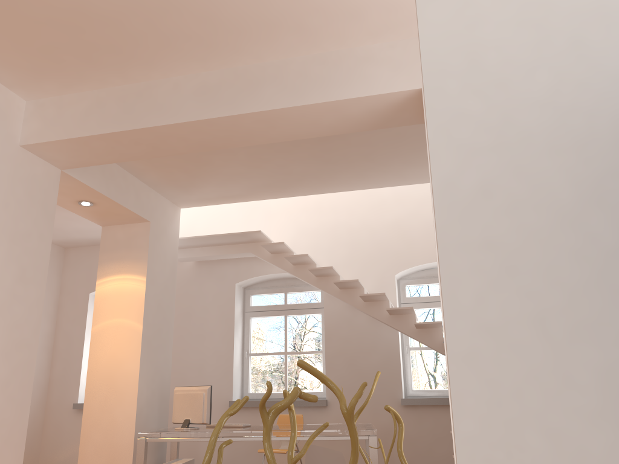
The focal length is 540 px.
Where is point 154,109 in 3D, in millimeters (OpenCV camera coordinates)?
(-1169, -923, 4043)

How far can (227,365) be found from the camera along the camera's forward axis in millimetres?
7445

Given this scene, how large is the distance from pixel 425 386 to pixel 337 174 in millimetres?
4501

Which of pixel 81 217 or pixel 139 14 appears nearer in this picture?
pixel 139 14

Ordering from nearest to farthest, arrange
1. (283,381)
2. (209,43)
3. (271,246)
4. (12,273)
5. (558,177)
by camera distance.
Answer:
(558,177)
(209,43)
(12,273)
(271,246)
(283,381)

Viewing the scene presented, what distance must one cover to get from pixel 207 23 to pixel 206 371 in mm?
5245

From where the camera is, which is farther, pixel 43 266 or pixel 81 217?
pixel 81 217

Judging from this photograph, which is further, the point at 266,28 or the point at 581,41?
the point at 266,28

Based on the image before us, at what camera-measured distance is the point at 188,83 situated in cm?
403

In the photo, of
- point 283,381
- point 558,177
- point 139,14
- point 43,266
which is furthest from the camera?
point 283,381

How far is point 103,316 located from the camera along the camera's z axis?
5953mm

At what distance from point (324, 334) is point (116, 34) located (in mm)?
5079

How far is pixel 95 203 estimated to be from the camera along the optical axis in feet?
18.2

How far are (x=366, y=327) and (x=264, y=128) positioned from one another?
3.85 metres

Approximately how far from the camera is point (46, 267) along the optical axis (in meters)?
4.45

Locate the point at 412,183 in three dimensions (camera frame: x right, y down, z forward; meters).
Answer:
(1.20, -0.56, 6.23)

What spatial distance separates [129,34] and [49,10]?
0.49m

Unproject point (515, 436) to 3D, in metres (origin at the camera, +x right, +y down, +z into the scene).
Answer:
(0.26, 0.26, 0.68)

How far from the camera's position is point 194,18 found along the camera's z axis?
11.4 feet

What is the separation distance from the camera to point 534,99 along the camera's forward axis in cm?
80

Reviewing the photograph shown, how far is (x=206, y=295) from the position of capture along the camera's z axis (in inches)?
308

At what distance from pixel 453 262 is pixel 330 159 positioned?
485cm

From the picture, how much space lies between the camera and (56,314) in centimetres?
833
